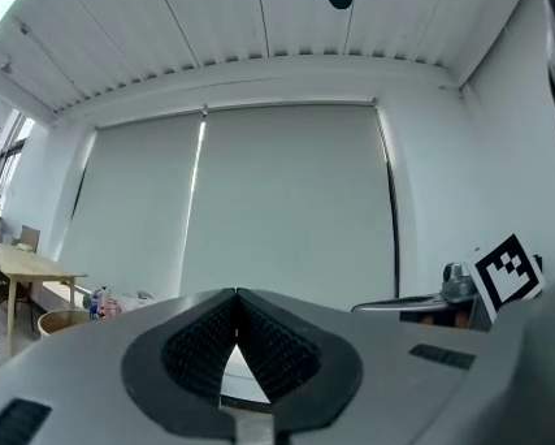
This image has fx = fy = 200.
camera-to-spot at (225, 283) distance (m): 1.50
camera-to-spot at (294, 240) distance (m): 1.53
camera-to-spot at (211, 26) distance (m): 1.08
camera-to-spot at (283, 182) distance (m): 1.60
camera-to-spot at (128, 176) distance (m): 1.68
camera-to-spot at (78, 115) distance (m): 1.58
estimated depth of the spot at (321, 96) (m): 1.65
